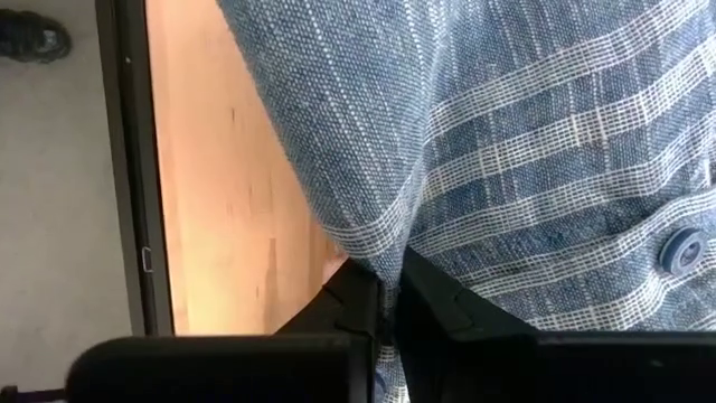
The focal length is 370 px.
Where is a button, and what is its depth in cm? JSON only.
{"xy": [685, 247], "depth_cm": 12.6}
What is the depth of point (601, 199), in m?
0.124
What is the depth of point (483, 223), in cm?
12.3
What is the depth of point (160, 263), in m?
0.187
